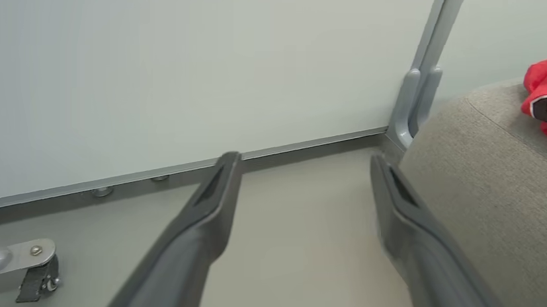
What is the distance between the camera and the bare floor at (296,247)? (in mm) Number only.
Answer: 597
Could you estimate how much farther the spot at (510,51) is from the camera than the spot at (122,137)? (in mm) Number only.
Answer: 235
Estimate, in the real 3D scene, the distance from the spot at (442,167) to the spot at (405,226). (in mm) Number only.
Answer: 409
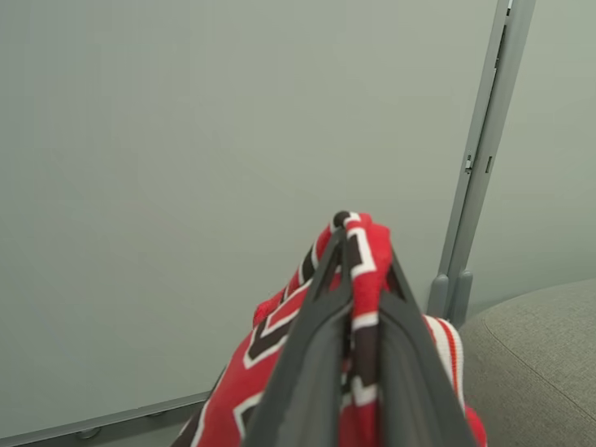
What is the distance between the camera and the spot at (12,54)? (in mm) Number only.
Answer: 434
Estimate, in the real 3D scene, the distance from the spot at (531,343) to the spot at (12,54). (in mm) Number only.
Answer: 670
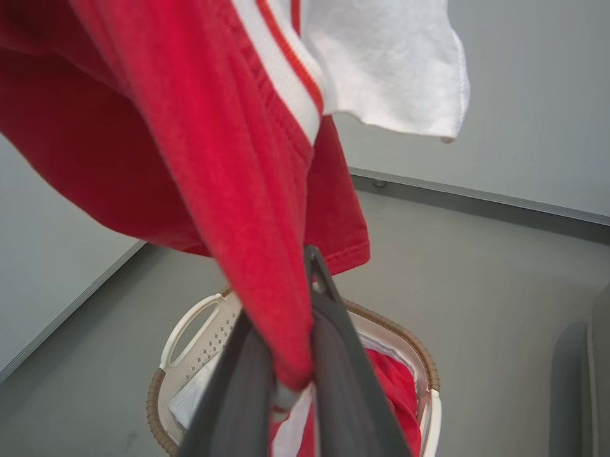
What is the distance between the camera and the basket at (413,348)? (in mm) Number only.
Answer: 349
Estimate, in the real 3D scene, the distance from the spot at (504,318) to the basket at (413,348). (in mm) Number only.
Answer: 267
